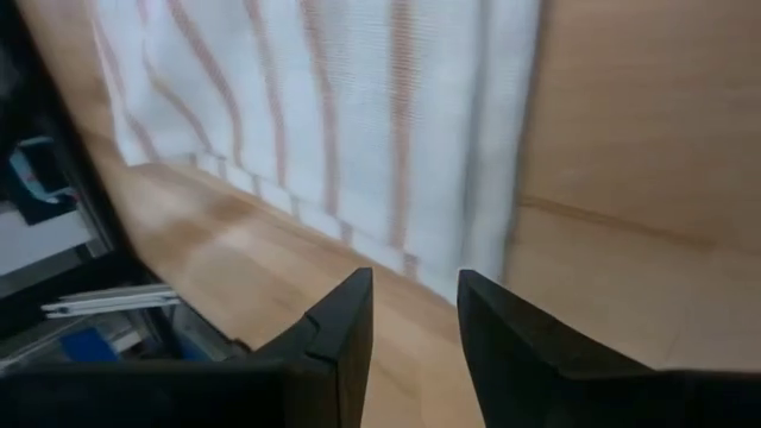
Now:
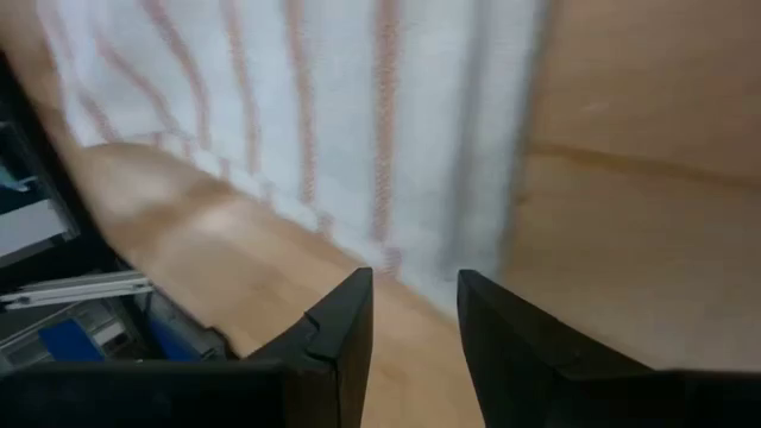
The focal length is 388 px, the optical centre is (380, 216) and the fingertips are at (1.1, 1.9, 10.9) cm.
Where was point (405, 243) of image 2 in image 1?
[417, 248]
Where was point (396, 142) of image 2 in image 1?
[411, 160]
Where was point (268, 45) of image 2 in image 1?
[297, 77]
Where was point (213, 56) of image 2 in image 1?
[248, 87]
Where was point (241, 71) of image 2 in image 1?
[273, 100]
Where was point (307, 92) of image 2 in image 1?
[331, 116]
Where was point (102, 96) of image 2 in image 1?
[148, 121]
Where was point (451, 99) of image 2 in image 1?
[457, 124]
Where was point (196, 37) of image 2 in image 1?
[234, 71]
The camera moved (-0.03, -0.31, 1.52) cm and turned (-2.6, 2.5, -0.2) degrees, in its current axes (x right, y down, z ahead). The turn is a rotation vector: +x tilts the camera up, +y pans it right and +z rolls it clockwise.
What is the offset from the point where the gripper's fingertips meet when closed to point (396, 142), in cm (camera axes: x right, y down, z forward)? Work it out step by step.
Same point in image 1: (411, 160)
Lens distortion: small
With the camera's turn undone = (411, 160) rotated by (2.6, -2.5, 0.2) degrees = (394, 142)
Parallax in x = 394 - 396 = -2 px, too small to triangulate
Estimated depth ~ 10.8 cm
Right of the camera = (x - centre x) * depth / focal length = (396 - 380) * 10.8 / 388 = 0.4 cm
Down from the camera = (y - centre y) * depth / focal length = (142 - 216) * 10.8 / 388 = -2.1 cm
Offset = (right, down, depth) - fingertips = (0.4, -2.1, 10.8) - (1.1, 1.9, 10.9) = (-0.7, -4.0, -0.1) cm
Between the fingers? no
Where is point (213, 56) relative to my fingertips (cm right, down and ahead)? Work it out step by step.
Same point in image 1: (248, 87)
Lens distortion: small, but there's too little parallax to triangulate reliably
Estimated depth ~ 14.6 cm
Right of the camera = (x - centre x) * depth / focal length = (213 - 380) * 14.6 / 388 = -6.3 cm
Down from the camera = (y - centre y) * depth / focal length = (56 - 216) * 14.6 / 388 = -6.0 cm
Offset = (right, down, depth) - fingertips = (-6.3, -6.0, 14.6) - (1.1, 1.9, 10.9) = (-7.4, -7.9, 3.7) cm
Between the fingers? no
